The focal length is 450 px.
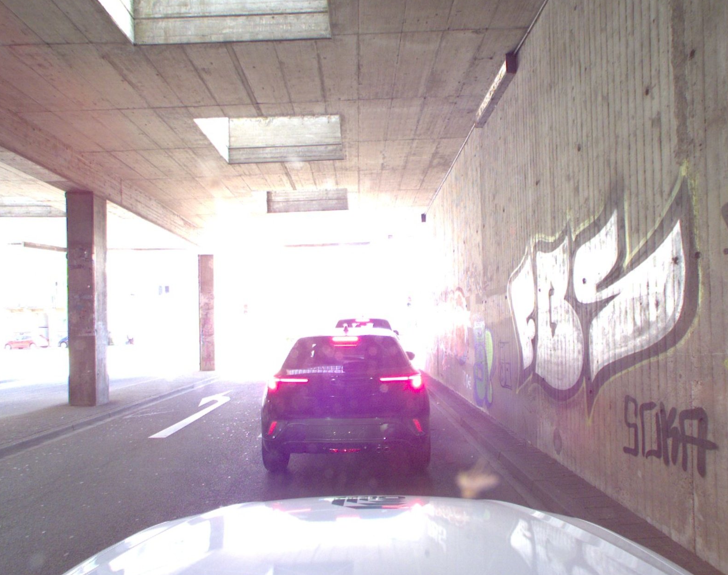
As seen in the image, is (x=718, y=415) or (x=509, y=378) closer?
(x=718, y=415)

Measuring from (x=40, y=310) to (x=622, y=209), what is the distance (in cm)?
5728

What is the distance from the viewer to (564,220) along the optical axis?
178 inches

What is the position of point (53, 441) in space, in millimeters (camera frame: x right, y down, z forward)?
(-4278, 2110, 6023)

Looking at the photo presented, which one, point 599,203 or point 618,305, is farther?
point 599,203

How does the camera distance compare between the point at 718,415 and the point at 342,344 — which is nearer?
the point at 718,415

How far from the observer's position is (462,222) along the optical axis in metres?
8.90

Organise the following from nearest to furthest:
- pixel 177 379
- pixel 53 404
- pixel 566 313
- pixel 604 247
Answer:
1. pixel 604 247
2. pixel 566 313
3. pixel 53 404
4. pixel 177 379

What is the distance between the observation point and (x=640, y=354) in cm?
325

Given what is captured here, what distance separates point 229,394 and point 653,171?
9385 millimetres

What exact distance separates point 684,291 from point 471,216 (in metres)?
5.51

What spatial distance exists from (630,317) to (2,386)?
16757 mm

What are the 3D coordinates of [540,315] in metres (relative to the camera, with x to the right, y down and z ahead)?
(2.00, 0.33, 5.10)

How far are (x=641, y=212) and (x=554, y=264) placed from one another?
1.48 m

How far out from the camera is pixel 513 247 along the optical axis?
19.6 ft

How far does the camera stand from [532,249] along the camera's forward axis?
5390 millimetres

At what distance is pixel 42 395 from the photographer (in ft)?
35.2

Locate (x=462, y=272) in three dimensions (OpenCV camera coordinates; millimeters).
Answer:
(1956, -260, 8990)

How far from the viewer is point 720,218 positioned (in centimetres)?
258

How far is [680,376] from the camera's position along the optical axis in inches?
112

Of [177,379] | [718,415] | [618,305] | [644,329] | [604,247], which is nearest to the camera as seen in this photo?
[718,415]

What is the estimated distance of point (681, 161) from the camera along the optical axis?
9.56 feet

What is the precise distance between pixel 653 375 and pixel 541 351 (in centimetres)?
198
